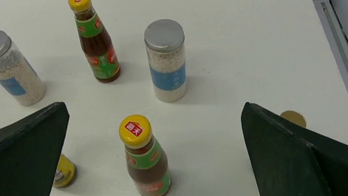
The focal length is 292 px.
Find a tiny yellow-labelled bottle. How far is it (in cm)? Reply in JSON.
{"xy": [64, 171], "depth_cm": 41.8}
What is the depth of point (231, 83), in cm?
52.5
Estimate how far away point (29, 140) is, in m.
0.106
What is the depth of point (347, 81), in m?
0.513
